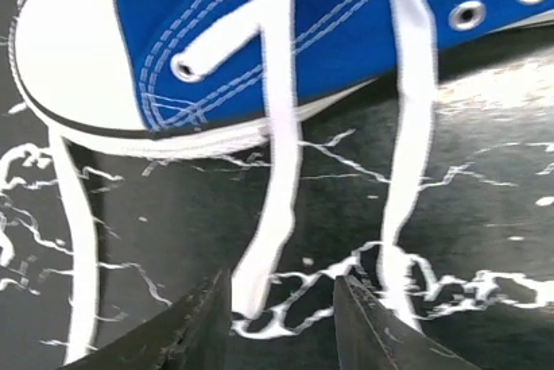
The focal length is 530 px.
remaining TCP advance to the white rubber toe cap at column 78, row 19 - 7.6 cm
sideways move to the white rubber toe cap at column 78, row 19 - left by 6.7 cm
